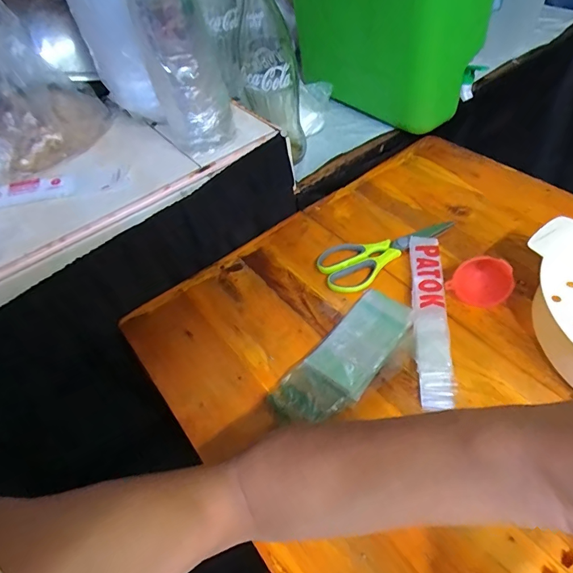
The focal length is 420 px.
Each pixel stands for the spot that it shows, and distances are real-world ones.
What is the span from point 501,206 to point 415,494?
501 mm

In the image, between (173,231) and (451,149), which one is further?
(451,149)

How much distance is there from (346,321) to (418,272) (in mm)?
110

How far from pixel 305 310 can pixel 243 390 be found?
120mm

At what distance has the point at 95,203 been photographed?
0.49 meters

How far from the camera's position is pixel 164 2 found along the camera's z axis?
401 mm

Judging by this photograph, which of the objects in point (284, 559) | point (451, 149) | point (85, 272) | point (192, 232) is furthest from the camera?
point (451, 149)

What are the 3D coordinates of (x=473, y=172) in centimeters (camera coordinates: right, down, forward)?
(30.0, -18.2, 63.9)

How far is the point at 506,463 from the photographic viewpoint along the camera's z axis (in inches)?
6.03

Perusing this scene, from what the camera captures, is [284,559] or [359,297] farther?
[359,297]

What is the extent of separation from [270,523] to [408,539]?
0.14 m

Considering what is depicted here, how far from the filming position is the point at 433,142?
700 millimetres

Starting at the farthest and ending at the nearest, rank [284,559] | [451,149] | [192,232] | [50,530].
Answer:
[451,149]
[192,232]
[284,559]
[50,530]

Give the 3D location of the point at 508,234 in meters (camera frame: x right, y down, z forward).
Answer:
(0.304, -0.071, 0.547)

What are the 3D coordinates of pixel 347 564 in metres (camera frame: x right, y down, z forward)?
(0.051, 0.224, 0.351)

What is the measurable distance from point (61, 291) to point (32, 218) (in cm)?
9.8

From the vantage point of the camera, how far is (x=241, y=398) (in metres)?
0.46

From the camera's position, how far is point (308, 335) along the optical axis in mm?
493

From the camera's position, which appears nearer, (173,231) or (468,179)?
(173,231)

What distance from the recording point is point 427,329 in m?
0.46

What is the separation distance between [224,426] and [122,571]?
20.3 cm

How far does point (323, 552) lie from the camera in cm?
36.0

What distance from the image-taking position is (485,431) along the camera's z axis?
163mm
